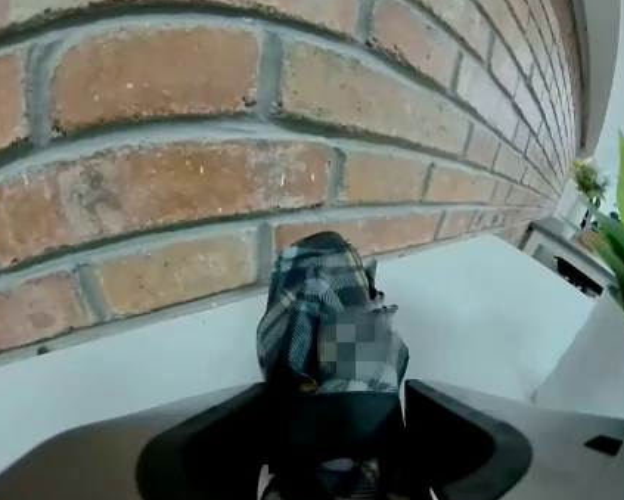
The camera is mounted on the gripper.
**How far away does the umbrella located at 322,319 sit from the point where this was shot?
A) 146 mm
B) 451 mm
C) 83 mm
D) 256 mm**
C

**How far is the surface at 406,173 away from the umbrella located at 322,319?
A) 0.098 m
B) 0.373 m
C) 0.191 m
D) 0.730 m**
C

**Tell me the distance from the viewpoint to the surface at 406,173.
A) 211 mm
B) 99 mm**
A

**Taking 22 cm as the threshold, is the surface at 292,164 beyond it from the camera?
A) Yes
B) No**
B

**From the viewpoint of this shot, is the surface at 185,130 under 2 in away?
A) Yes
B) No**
B

